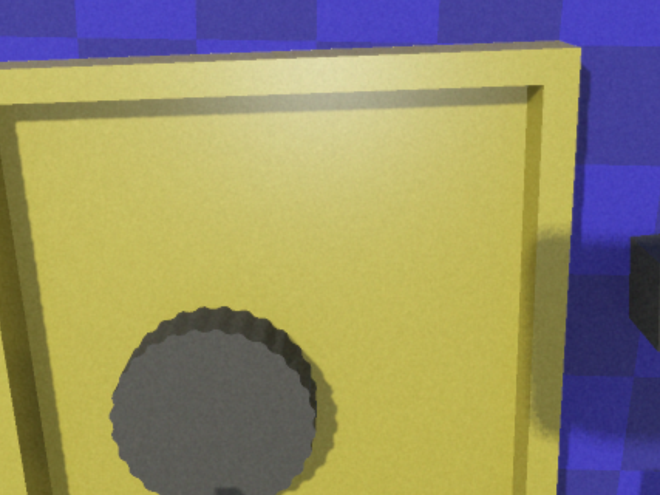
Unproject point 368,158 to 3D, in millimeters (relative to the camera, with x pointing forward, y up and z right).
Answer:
(194, 20, 9)

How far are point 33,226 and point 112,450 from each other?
0.061 metres

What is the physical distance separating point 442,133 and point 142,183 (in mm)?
69

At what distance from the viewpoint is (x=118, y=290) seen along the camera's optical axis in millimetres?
205

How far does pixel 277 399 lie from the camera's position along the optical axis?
19.8 centimetres

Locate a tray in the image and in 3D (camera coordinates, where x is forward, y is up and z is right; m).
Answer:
(306, 242), at (0.201, 0.001, -0.005)

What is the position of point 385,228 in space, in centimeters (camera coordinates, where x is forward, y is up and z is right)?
(19.9, 0.4, 1.3)

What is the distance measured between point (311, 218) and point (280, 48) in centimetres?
3.9

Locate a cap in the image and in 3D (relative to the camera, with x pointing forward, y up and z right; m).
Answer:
(215,410), at (0.199, -0.038, -0.027)

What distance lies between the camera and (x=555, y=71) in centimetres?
17.3

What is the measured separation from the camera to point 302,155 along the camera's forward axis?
0.194m

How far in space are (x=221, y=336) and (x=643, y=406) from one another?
0.107m

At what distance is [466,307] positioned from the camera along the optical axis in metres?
0.205

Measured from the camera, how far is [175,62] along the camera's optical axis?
174 mm

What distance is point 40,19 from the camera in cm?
18.8

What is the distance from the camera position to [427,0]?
187mm
